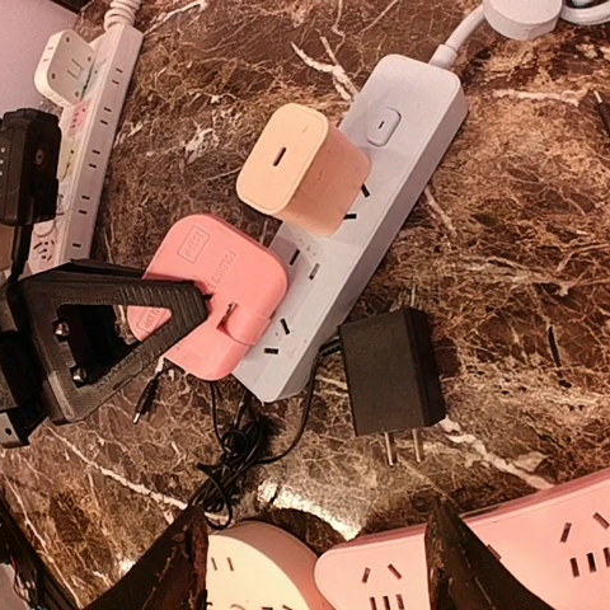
left or right for the pink plug-in charger located at (203, 250)
Answer:
left
Is the black adapter located at (390, 362) within 2 centimetres of the gripper's line of approach? Yes or no?
Answer:
no
What distance is the long white power strip located at (407, 115) from the robot's fingertips? Round it. Write numbers in words.
Answer:
sixteen centimetres
Please find the distance between the pink triangle socket block located at (578, 540) and the gripper's fingertips. Round it. Write numbers in words.
Answer:
ten centimetres
Can you tell how far the black adapter located at (390, 362) is from the camera? Round it. Write numbers in words.
Answer:
seventeen centimetres
What's the vertical misalignment between the gripper heading and the pink plug-in charger located at (203, 250), seen in the wrist cam? Round it. Write numbers in words.
Answer:
three centimetres up
